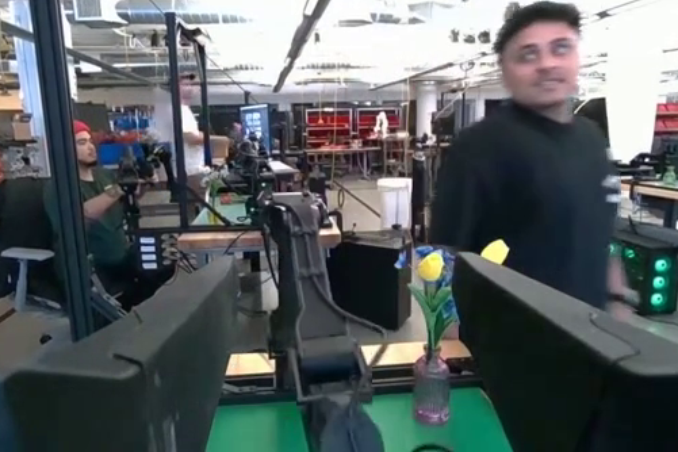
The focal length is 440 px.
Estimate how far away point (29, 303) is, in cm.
262.3
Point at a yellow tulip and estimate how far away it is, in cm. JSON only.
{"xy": [432, 263], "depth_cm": 64.1}
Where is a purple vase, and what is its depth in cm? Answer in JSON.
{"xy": [432, 410], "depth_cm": 74.6}
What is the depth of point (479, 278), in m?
0.096
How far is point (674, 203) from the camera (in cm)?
319.9
